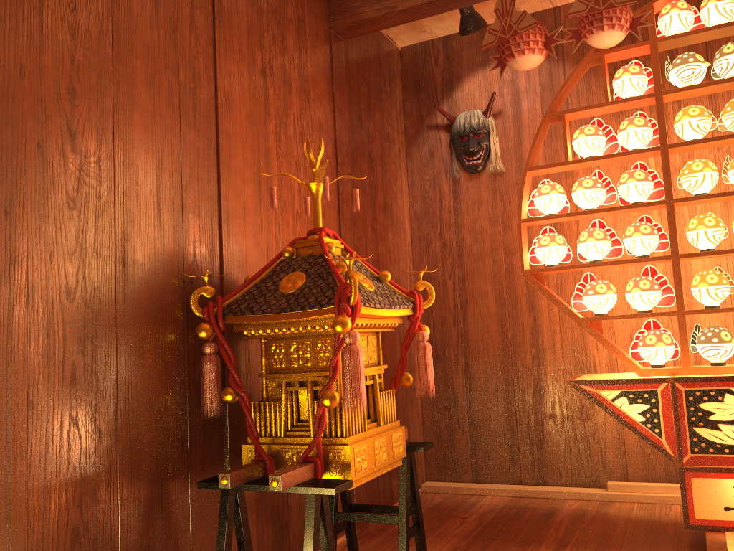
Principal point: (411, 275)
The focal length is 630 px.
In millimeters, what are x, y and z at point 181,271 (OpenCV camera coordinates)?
(-709, -12, 1957)

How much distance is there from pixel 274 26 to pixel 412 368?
6.09ft

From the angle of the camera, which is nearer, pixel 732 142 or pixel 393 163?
pixel 732 142

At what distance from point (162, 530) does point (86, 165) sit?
1031 millimetres

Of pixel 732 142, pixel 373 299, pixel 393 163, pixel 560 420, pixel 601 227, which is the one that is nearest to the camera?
pixel 373 299

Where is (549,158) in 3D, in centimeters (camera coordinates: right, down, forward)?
(73, -62, 334)

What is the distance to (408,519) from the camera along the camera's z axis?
2.19 metres

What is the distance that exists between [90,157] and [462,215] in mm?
2154

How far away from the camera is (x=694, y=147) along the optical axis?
252 cm

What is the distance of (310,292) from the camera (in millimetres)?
1883

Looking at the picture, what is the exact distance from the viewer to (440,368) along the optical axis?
351 cm

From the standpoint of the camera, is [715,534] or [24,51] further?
[715,534]

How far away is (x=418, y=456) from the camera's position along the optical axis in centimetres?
343

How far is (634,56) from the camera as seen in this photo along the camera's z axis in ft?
8.79

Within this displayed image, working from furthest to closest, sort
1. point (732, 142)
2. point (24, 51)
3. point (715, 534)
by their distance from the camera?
point (732, 142)
point (715, 534)
point (24, 51)

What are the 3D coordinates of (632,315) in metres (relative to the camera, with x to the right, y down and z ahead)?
(0.88, 0.16, 2.53)

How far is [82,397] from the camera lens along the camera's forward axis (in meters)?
1.60

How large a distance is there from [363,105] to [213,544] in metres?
2.15

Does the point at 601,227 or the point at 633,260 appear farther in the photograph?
the point at 601,227

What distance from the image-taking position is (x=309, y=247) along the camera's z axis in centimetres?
207

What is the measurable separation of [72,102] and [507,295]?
229 cm

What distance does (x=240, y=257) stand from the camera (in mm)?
2207

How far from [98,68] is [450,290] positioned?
7.14 ft
